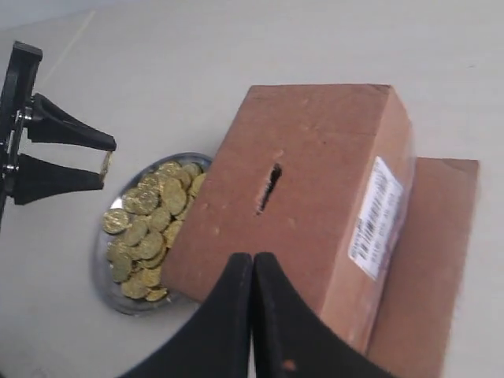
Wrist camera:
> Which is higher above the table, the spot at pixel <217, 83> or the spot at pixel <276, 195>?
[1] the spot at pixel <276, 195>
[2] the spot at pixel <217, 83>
[1] the spot at pixel <276, 195>
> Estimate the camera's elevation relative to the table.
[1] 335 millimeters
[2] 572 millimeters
[1] 335 millimeters
